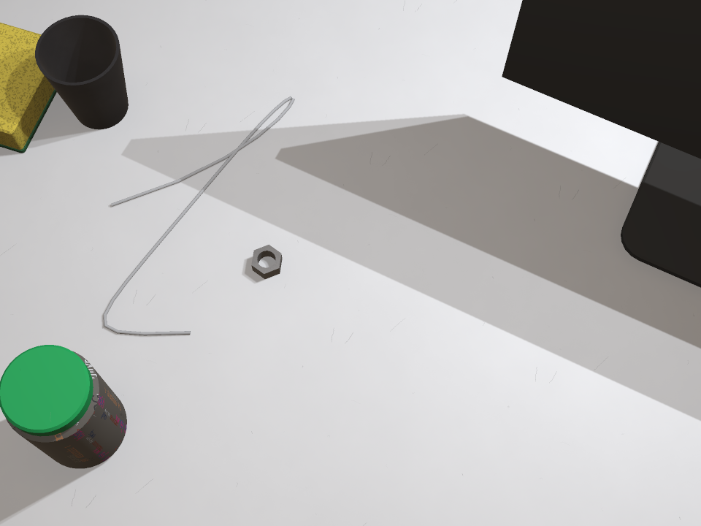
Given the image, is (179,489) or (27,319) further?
(27,319)

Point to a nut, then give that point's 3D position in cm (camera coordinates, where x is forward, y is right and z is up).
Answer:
[262, 254], at (89.9, -8.1, 0.8)

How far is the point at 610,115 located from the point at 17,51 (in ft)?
1.858

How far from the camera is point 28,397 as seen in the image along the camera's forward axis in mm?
720

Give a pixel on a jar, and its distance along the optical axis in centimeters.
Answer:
[62, 406], 71.8 centimeters

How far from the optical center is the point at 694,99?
80.4 cm

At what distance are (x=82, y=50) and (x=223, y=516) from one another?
456 millimetres

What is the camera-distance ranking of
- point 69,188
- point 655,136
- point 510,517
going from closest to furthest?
point 510,517 < point 655,136 < point 69,188

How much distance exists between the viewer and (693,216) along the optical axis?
0.915 m

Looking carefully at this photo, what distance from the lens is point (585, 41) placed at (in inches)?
31.63

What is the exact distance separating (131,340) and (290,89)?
0.978ft

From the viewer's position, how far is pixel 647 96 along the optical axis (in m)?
0.828

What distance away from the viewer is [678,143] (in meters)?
0.863

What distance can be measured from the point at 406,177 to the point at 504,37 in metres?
0.193

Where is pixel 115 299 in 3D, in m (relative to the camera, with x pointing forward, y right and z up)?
(0.887, -0.215, -0.034)

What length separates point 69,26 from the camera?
0.899m

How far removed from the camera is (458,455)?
836 millimetres

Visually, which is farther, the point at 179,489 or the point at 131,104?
the point at 131,104

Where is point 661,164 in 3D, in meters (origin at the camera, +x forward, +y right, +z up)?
(0.936, 0.300, 0.095)
